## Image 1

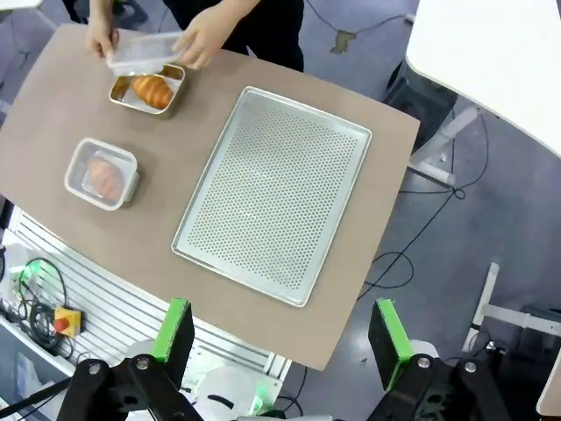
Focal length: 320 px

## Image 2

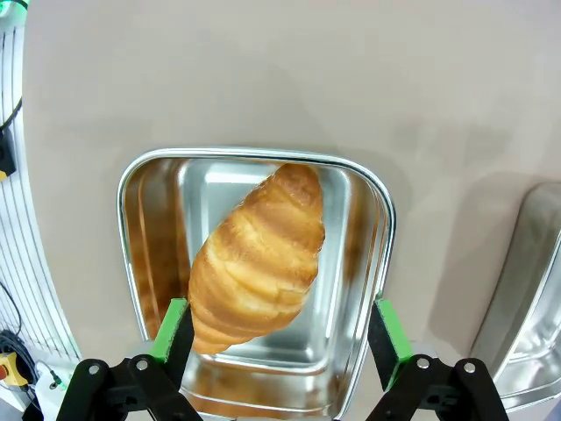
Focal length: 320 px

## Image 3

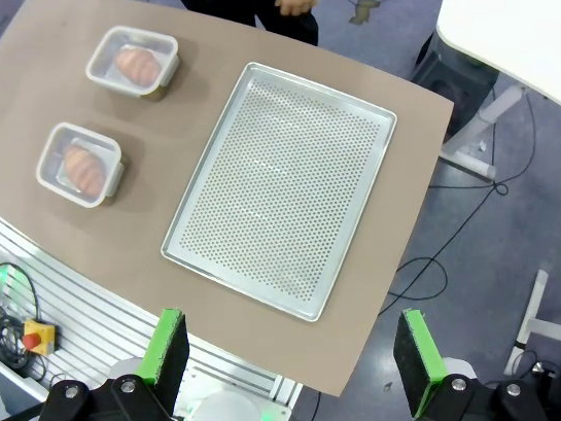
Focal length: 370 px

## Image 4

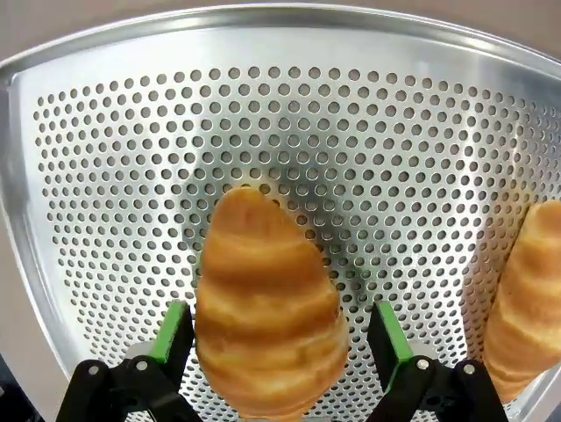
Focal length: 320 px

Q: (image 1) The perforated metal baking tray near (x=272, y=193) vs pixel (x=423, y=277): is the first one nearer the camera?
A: yep
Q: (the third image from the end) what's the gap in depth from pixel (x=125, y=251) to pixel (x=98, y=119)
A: Estimated 2.9 cm.
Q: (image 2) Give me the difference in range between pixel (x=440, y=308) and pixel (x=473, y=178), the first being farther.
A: Close to 3.4 cm.
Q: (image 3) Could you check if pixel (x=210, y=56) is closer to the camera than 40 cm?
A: nope
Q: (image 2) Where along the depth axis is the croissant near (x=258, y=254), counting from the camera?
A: Its depth is about 15.6 cm.
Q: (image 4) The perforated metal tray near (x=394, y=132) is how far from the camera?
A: Approximately 12.7 cm.
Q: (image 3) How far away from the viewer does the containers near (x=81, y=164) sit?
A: Estimated at 67.1 cm.
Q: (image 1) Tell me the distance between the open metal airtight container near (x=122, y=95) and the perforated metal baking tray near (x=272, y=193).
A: 46.8 cm
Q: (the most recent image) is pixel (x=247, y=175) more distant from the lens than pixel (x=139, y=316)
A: nope
